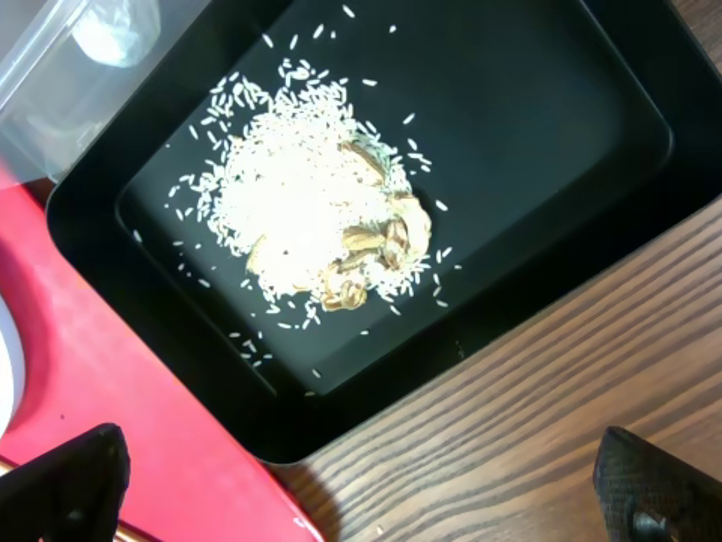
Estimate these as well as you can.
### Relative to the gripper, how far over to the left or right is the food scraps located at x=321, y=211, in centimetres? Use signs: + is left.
+2.1

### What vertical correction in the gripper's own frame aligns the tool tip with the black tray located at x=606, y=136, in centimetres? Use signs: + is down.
-3.5

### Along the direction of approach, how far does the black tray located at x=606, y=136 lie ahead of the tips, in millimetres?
155

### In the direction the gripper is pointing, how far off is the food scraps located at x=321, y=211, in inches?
6.5

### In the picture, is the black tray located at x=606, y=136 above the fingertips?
yes

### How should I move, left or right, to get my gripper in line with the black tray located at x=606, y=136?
right

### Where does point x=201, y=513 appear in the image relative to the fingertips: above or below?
below

